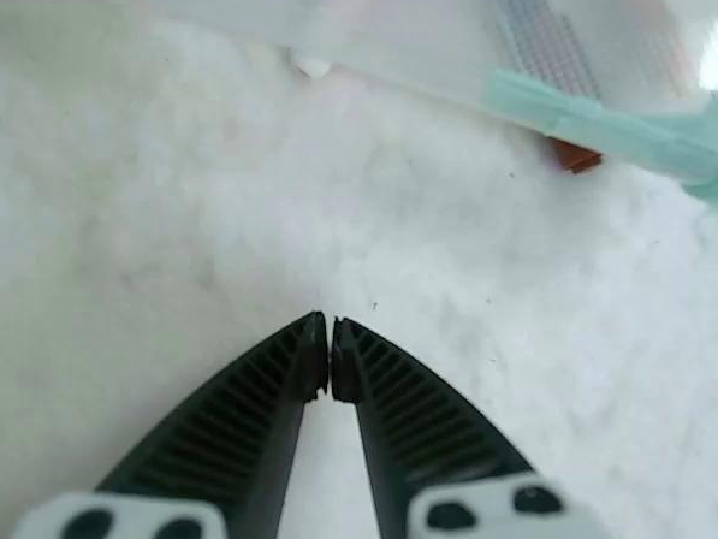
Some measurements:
From this vantage point, how far off is point (165, 260)?
A) 10.7 centimetres B) 16.1 centimetres C) 24.3 centimetres
B

the depth at point (380, 200)?
A) 12.6 centimetres B) 17.6 centimetres C) 9.0 centimetres
B

Let me know the depth of point (417, 167).
A) 39.4 centimetres B) 8.3 centimetres C) 18.1 centimetres
C

closer one? point (75, 43) / point (257, 377)
A) point (257, 377) B) point (75, 43)
A

Tell me how far into the scene point (75, 335) sits, measured from the camera.
A) 26.7 centimetres B) 15.6 centimetres C) 45.6 centimetres
B

What distance is there between point (367, 240) and point (75, 335)?
A) 8.9 centimetres B) 4.1 centimetres
A

